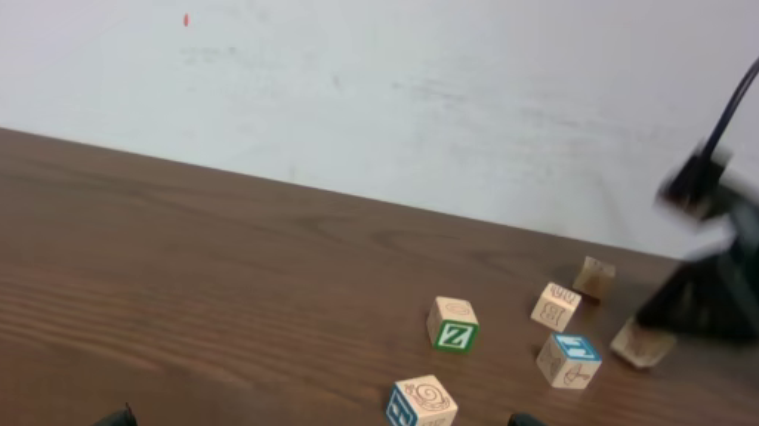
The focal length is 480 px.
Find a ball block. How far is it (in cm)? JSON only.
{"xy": [557, 305], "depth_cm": 42.3}
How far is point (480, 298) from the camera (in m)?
0.46
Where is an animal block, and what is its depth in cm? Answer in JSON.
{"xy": [641, 345], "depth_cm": 39.3}
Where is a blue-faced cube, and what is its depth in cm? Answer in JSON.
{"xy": [570, 360], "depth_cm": 35.1}
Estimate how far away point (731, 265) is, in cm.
31.0
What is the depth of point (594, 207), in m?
0.59
